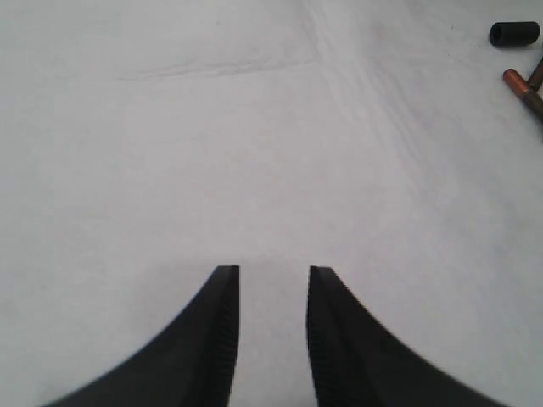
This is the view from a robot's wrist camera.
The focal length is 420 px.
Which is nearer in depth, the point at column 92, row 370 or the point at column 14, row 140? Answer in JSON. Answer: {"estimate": "point at column 92, row 370"}
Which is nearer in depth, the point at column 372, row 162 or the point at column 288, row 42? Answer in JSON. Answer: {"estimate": "point at column 372, row 162"}
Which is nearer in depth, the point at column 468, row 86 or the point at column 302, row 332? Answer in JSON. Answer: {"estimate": "point at column 302, row 332"}
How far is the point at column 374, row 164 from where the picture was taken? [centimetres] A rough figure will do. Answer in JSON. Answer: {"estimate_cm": 25}
